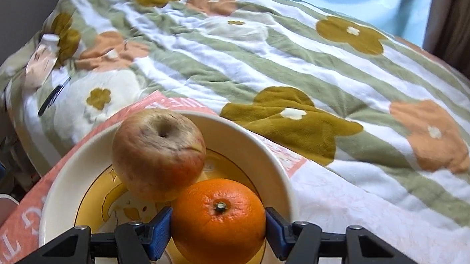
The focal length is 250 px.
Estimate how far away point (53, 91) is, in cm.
62.5
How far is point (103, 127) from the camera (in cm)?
25.3
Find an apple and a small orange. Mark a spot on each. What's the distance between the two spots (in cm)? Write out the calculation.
Apple: at (158, 148), depth: about 16.2 cm
Small orange: at (217, 218), depth: about 11.3 cm
Difference across the image: about 5.1 cm
Depth difference = 16.2 - 11.3 = 4.9 cm
Straight-line distance = sqrt(difference across the image^2 + depth difference^2) = sqrt(5.1^2 + 4.9^2) = 7.1 cm
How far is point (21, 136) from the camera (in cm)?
63.1
